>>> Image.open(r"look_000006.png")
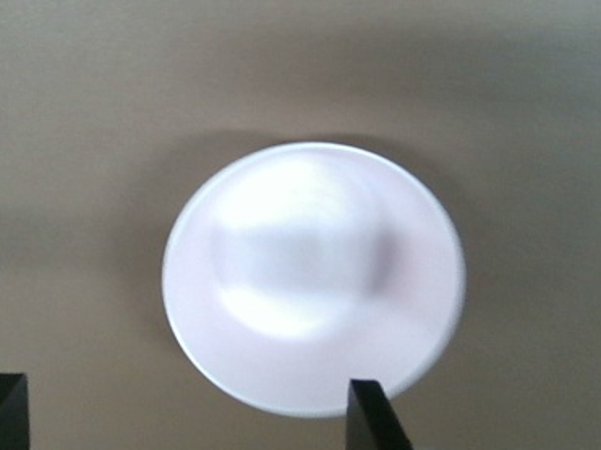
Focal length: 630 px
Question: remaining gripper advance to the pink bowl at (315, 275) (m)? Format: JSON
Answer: {"estimate_m": 0.127}

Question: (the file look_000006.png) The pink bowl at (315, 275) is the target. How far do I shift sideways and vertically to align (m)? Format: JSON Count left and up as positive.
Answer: {"left_m": -0.051, "up_m": 0.009}

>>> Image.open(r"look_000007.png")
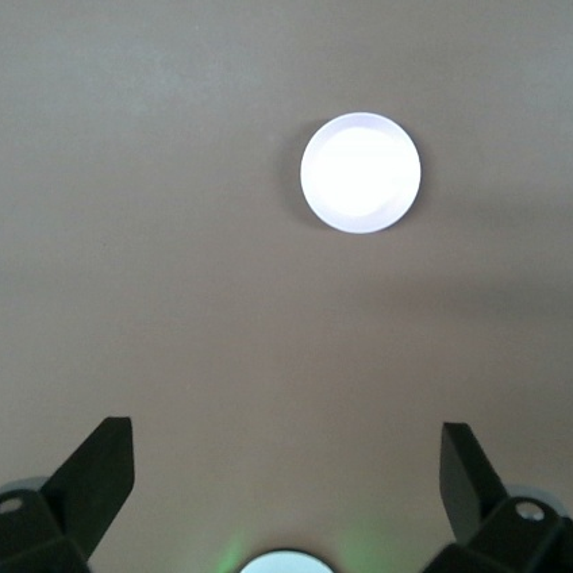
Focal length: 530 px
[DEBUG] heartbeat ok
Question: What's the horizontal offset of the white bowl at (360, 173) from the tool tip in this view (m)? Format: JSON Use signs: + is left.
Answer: {"left_m": -0.052}

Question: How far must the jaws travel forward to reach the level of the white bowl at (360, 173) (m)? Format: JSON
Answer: {"estimate_m": 0.408}

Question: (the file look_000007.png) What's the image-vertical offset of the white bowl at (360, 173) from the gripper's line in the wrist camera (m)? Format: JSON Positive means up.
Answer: {"up_m": 0.113}

